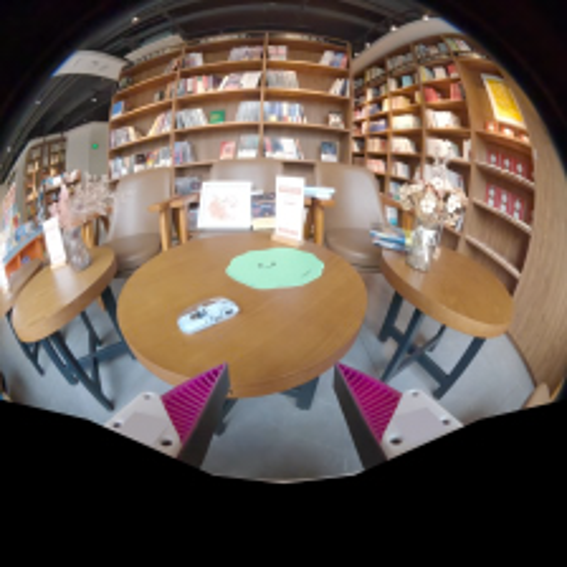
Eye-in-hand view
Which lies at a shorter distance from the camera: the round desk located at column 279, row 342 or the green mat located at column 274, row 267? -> the round desk
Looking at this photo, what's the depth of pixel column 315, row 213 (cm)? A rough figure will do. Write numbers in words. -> one hundred five centimetres
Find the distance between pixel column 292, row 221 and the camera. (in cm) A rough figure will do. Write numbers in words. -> sixty-nine centimetres
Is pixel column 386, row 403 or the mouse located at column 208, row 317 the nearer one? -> pixel column 386, row 403
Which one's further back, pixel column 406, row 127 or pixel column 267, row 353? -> pixel column 406, row 127
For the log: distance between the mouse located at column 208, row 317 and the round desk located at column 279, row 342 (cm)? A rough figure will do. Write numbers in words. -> thirteen centimetres
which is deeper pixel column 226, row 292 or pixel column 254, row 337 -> pixel column 226, row 292
